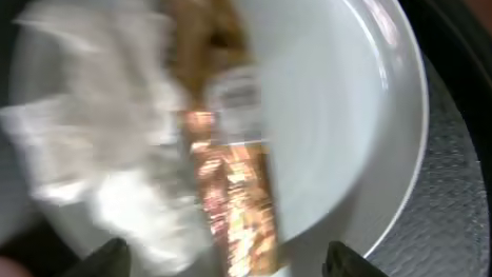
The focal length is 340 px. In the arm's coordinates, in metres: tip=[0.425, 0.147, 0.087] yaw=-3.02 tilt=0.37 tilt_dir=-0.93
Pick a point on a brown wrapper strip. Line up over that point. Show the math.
Brown wrapper strip: pixel (233, 196)
Spot straight below the gripper: (249, 197)
Error right in the picture ≈ -0.007 m
Error up in the picture ≈ 0.000 m
Picture right, in the arm's axes = (cos(yaw), sin(yaw)) = (cos(-3.02), sin(-3.02)) = (-0.993, -0.121)
Picture up, in the arm's axes = (-sin(yaw), cos(yaw)) = (0.121, -0.993)
Move = error right × picture right + error up × picture up = -0.007 × (-0.993, -0.121) + 0.000 × (0.121, -0.993) = (0.007, 0.001) m
Target = tip + move = (0.425, 0.147) + (0.007, 0.001) = (0.432, 0.148) m
Distance to move = √(0.007² + 0.001²) = 0.007 m
Already lined up (within 0.02 m)? 0.007 < 0.02, so yes
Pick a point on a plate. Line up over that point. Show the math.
Plate: pixel (353, 101)
Spot straight below the gripper: (249, 197)
Error right in the picture ≈ 0.047 m
Error up in the picture ≈ 0.042 m
Picture right, in the arm's axes = (cos(yaw), sin(yaw)) = (cos(-3.02), sin(-3.02)) = (-0.993, -0.121)
Picture up, in the arm's axes = (-sin(yaw), cos(yaw)) = (0.121, -0.993)
Move = error right × picture right + error up × picture up = 0.047 × (-0.993, -0.121) + 0.042 × (0.121, -0.993) = (-0.042, -0.047) m
Target = tip + move = (0.425, 0.147) + (-0.042, -0.047) = (0.383, 0.100) m
Distance to move = √((-0.042)² + (-0.047)²) = 0.063 m
Already lined up (within 0.02 m)? 0.063 ≥ 0.02, so no
